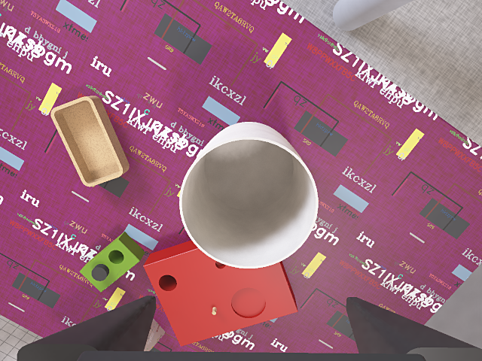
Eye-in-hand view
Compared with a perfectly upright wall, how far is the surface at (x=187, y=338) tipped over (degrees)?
90
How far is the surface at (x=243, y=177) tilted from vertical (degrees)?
90
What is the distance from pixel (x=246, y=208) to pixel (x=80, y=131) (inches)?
8.5
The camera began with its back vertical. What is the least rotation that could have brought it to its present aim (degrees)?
75
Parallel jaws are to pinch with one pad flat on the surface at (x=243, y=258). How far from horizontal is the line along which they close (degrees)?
0
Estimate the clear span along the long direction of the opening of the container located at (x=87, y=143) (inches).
3.5
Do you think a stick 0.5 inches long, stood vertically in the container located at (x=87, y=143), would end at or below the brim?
yes
